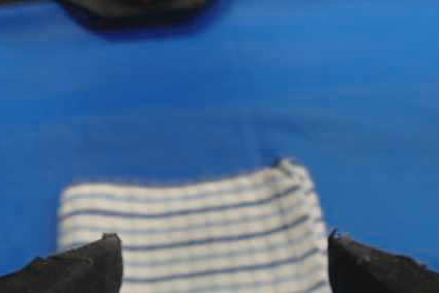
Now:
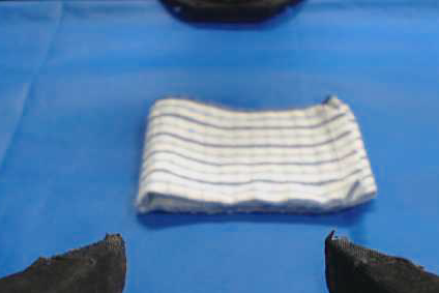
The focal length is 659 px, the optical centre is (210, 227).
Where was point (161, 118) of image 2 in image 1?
[74, 218]
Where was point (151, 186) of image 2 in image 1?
out of view
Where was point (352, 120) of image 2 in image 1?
[309, 190]
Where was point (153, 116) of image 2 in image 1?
[65, 214]
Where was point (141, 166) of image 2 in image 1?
hidden
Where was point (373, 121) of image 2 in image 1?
[334, 180]
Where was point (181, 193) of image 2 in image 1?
out of view
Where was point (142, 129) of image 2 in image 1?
[54, 224]
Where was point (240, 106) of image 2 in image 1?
[172, 170]
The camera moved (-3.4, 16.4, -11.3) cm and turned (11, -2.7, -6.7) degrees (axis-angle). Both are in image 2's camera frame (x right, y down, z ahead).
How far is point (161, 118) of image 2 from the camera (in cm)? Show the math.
In image 1: (74, 218)
Lens distortion: small
Corrected for the turn = (74, 218) rotated by (-11, 2.7, 6.7) degrees = (99, 331)
Disparity in y = 331 - 118 = 213 px
Pixels from centre = 331 - 227 = 104 px
Depth = (focal length * move down - pixels from centre * move ahead) / disparity = (659 * 16.4 - 104 * (-11.3)) / 213 = (10807.6 - (-1175.2)) / 213 = 11982.8 / 213 = 56.3 cm
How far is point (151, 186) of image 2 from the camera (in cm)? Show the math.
In image 1: out of view, so can't triangulate
Estimated depth: about 49.1 cm
